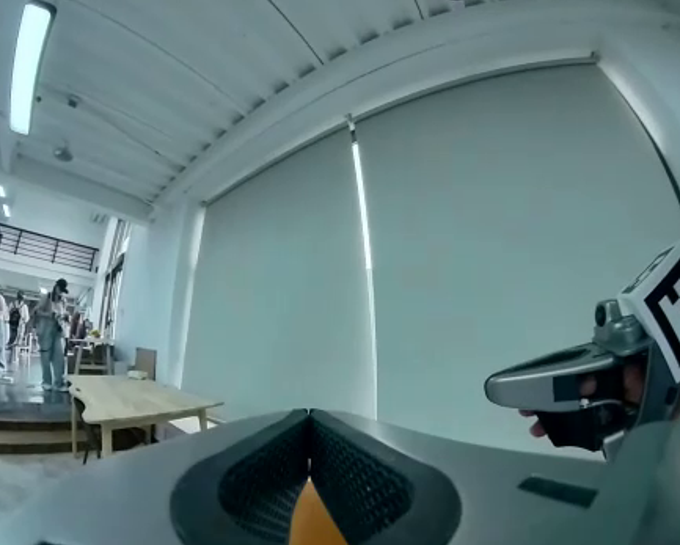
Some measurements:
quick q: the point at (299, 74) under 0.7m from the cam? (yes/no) No
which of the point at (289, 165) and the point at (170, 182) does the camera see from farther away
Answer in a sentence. The point at (170, 182) is the more distant one.
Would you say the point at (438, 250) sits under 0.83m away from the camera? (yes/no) No
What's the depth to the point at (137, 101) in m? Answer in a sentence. That's 1.26m.
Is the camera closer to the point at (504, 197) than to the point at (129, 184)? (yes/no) Yes
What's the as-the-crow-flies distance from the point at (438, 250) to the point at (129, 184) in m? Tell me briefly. 3.28m or so.
